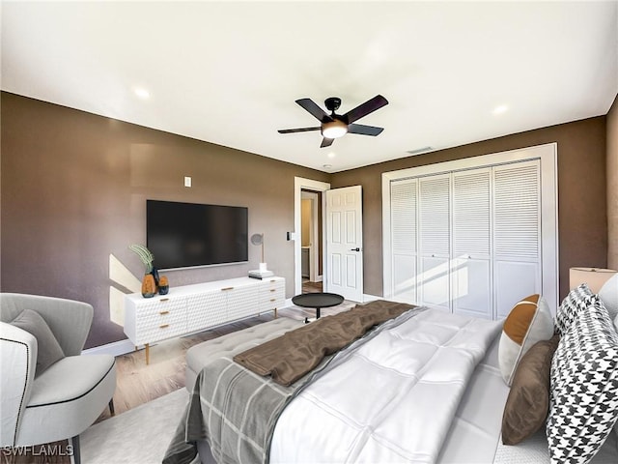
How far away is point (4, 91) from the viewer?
2.34 metres

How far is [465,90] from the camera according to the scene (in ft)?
7.76

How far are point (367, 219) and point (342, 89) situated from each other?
2938 millimetres

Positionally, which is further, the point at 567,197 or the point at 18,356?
the point at 567,197

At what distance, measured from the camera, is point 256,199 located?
424 cm

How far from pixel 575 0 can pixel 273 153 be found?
337 cm

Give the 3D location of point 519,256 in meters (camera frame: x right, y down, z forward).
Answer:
(2.68, 0.31, 3.41)

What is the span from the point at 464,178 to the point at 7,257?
204 inches

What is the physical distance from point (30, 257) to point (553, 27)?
4379 mm

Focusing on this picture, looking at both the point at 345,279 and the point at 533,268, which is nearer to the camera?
the point at 533,268

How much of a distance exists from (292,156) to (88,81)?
262 cm

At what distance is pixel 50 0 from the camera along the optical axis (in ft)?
4.76

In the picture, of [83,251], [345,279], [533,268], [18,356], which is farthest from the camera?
[345,279]

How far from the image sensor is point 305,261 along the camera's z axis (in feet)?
24.0

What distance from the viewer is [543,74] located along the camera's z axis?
213 cm

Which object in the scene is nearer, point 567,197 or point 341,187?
point 567,197

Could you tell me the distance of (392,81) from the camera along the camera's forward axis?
7.28ft

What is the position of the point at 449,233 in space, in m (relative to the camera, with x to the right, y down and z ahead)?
(2.08, 0.02, 3.97)

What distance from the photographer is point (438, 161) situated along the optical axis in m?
4.08

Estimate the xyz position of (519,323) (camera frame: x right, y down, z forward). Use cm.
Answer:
(96, 42, 123)

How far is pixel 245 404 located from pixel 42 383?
1.26 metres

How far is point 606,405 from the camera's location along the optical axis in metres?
0.74

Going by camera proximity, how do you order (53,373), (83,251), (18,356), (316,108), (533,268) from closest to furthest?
(18,356)
(53,373)
(316,108)
(83,251)
(533,268)
